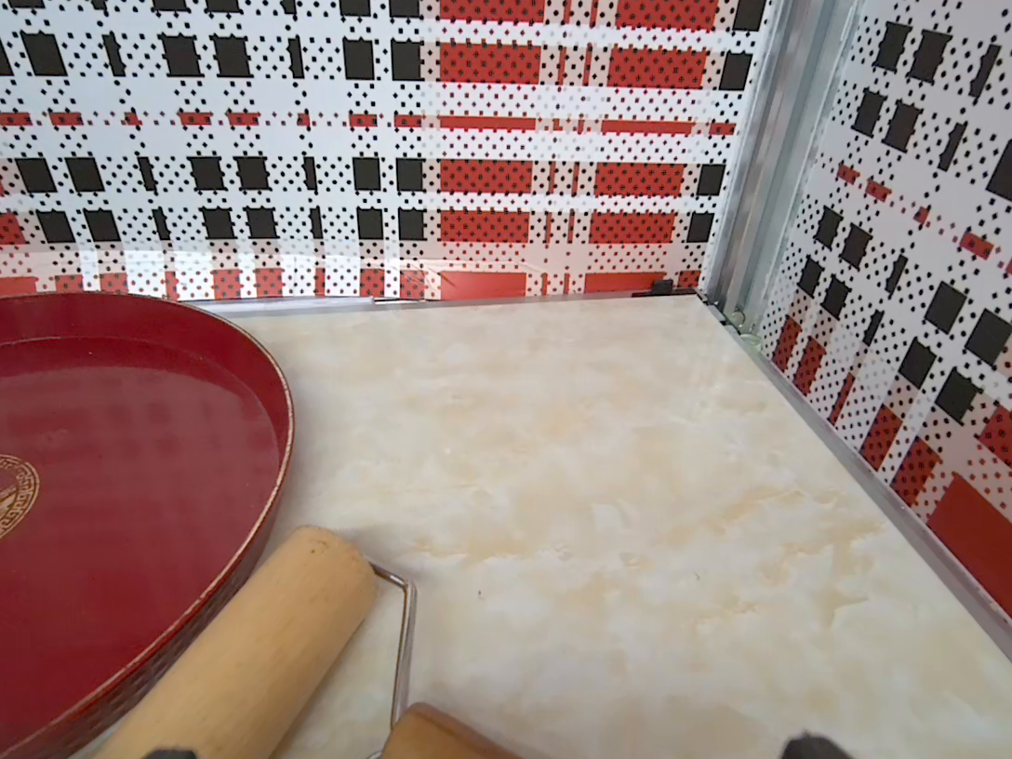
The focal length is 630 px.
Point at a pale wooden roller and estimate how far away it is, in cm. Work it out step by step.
Position in the image: (231, 695)
Edges: (193, 643), (297, 714)
Apparent size = √((297 - 193)² + (714 - 643)²) = 126 px
Physical size ≈ 3.9 cm
Depth = focal length · physical size / apparent size = 630 · 3.9 / 126 = 19.5 cm
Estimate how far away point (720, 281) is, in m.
0.510
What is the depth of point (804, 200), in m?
0.452
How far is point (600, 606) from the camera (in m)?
0.257
